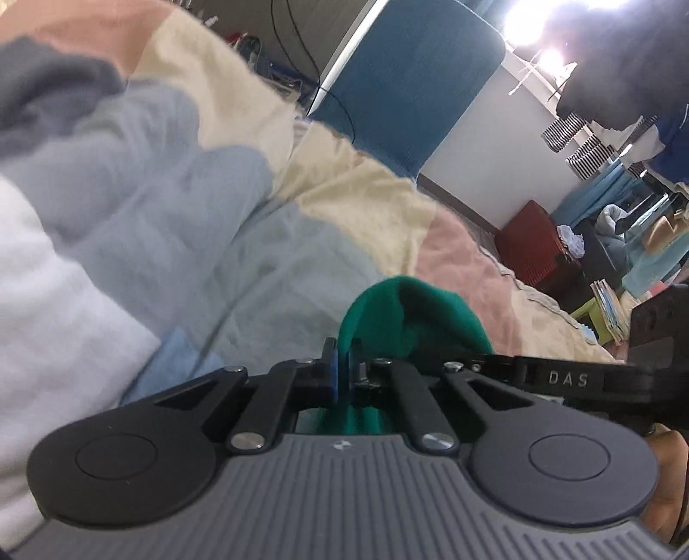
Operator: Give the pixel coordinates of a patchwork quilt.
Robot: (215, 206)
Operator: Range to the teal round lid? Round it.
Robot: no teal round lid in view
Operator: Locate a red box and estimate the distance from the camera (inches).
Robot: (529, 241), 74 in
